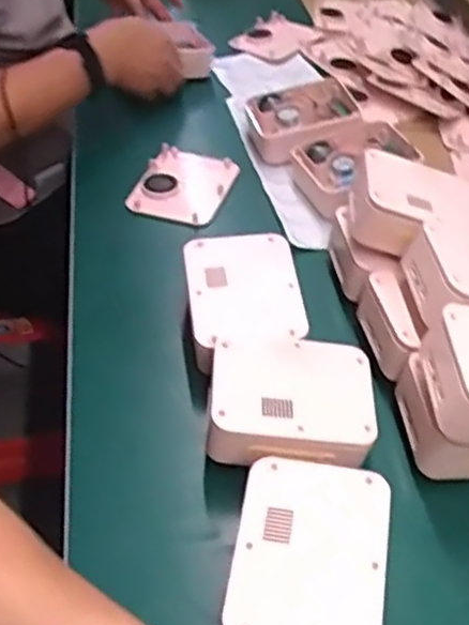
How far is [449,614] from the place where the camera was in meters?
0.477

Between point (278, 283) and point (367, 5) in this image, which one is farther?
point (367, 5)

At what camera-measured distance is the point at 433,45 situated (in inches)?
41.00

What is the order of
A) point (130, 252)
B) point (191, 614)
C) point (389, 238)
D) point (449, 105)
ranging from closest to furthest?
point (191, 614), point (389, 238), point (130, 252), point (449, 105)

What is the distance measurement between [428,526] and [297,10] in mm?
1029

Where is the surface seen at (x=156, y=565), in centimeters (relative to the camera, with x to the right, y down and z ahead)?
(-5.9, 19.2, 53.9)

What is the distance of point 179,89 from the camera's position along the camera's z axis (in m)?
0.958

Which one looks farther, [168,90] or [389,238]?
[168,90]

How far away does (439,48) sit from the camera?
1038mm

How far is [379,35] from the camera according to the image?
1046 millimetres

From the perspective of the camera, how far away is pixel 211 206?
32.10 inches

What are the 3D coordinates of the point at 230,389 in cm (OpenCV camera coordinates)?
(-0.3, 5.8, 54.2)

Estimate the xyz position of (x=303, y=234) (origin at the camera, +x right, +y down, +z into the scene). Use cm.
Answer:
(7.5, -8.3, 77.3)

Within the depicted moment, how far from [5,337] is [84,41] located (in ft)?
1.430

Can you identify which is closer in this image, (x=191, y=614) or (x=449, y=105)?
(x=191, y=614)

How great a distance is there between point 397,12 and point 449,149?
1.176 ft

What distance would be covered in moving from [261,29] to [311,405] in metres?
0.749

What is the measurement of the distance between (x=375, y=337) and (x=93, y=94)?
1.602ft

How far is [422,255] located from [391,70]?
0.484m

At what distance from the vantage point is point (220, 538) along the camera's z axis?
0.519m

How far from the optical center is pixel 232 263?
66.2cm

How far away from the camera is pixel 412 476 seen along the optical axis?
551 mm

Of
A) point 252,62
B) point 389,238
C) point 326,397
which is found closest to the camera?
point 326,397
